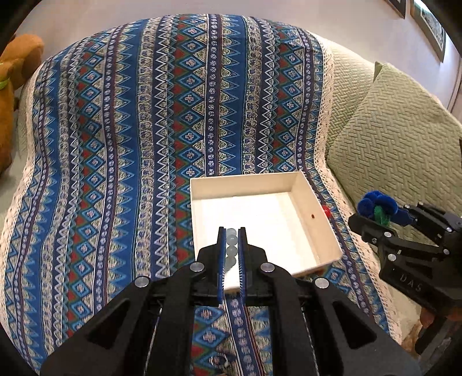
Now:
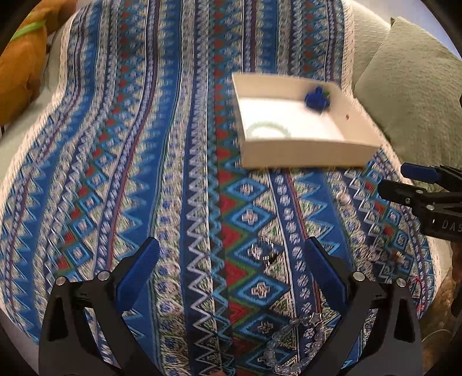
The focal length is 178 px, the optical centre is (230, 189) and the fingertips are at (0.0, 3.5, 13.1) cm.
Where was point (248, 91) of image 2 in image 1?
[209, 192]
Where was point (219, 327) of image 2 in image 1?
out of view
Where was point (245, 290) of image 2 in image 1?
out of view
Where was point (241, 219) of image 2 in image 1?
[203, 338]
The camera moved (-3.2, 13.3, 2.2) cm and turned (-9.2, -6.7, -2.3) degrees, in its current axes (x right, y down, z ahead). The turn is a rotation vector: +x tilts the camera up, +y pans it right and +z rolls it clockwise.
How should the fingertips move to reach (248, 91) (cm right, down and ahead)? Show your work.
Match in image 1: (209, 192)
Lens distortion: too large to triangulate
Depth ≈ 28.9 cm
Right of the camera ≈ 3.3 cm
Down from the camera ≈ -17.8 cm
From the fingertips = (right, down, depth) - fingertips = (3.3, -17.8, 28.9) - (0.0, 3.5, 13.1) = (3.3, -21.3, 15.8) cm
If I closed now, would that point be between the fingertips? no
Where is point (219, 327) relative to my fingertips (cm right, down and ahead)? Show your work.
Match in image 1: out of view, so can't triangulate
Depth ≈ 12.0 cm
Right of the camera ≈ -0.9 cm
Down from the camera ≈ 11.9 cm
From the fingertips = (right, down, depth) - fingertips = (-0.9, 11.9, 12.0) - (0.0, 3.5, 13.1) = (-0.9, 8.4, -1.1) cm
If I closed now, would that point be between the fingertips? no
